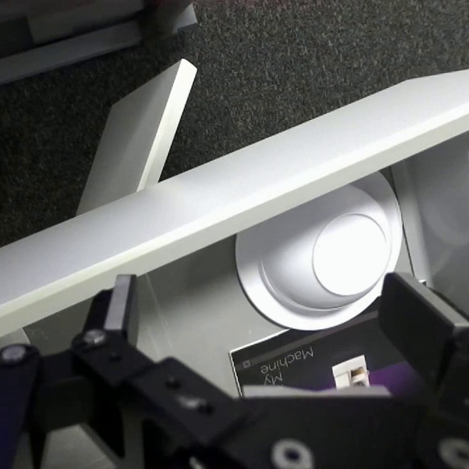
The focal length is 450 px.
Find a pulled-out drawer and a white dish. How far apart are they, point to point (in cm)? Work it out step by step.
Pulled-out drawer: pixel (175, 214), depth ≈ 26.2 cm
White dish: pixel (348, 257), depth ≈ 36.3 cm
Offset in the image plane ≈ 14.6 cm
Depth offset = 36.3 − 26.2 = 10.1 cm
Distance = √(offset in the image plane² + depth offset²) = √(14.6² + 10.1²) = 17.8 cm
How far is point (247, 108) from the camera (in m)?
1.10
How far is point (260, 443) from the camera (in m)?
0.08
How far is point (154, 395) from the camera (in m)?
0.09
